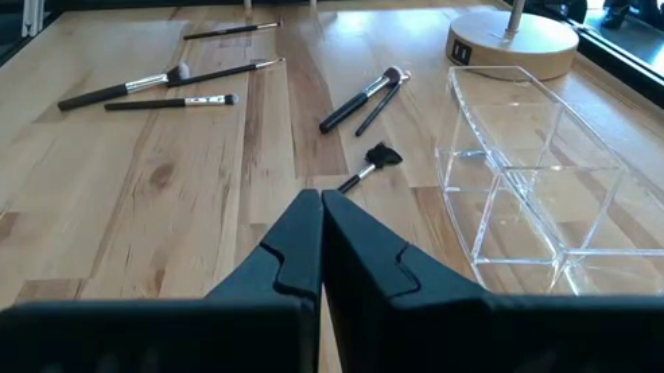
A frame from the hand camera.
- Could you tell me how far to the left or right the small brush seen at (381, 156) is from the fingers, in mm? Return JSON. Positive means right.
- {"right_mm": 72}
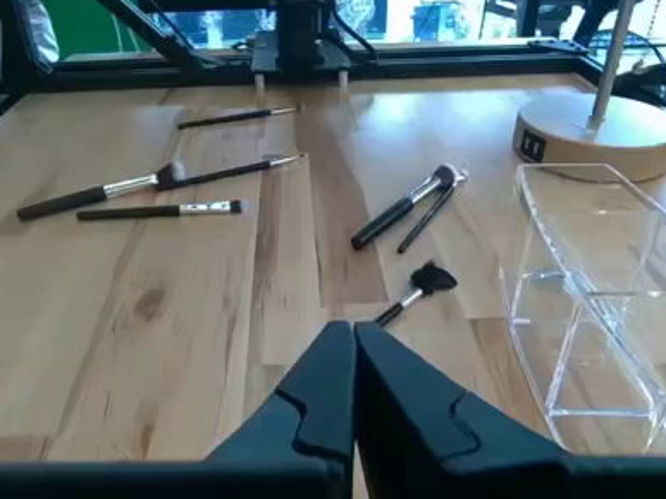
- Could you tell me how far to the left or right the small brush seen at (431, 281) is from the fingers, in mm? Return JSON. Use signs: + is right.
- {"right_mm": 71}
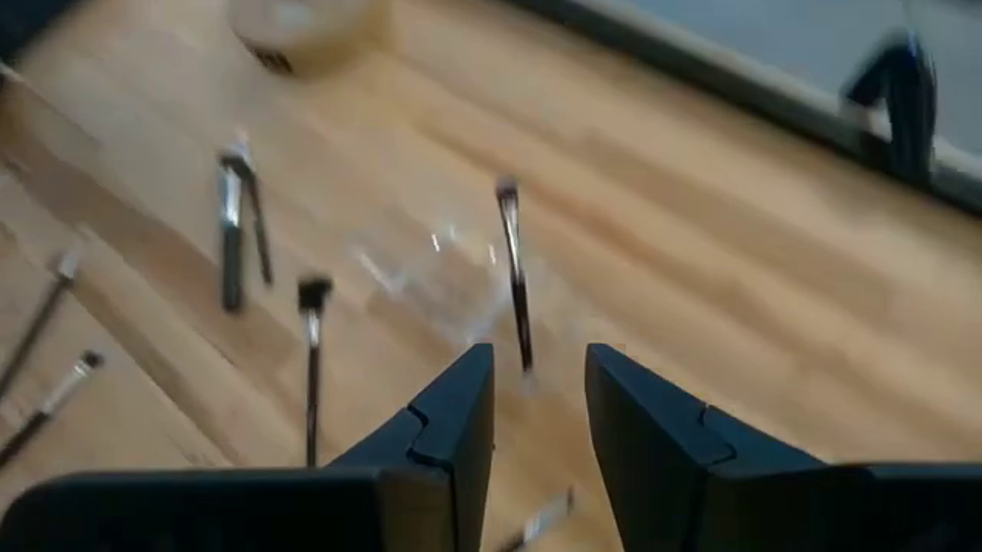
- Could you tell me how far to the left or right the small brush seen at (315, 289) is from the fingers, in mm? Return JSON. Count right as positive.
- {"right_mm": -143}
